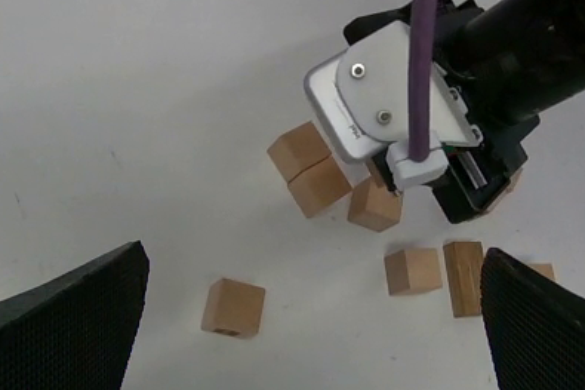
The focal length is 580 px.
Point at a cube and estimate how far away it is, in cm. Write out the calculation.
Pixel: (234, 301)
Endpoints: (206, 302), (261, 315)
Apparent span = √((261 - 206)² + (315 - 302)²) = 57 px
True span ≈ 3.6 cm
Depth = focal length · true span / apparent span = 580 · 3.6 / 57 = 36.6 cm
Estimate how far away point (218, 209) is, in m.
0.405
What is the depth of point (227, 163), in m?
0.419
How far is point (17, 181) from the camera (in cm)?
35.4
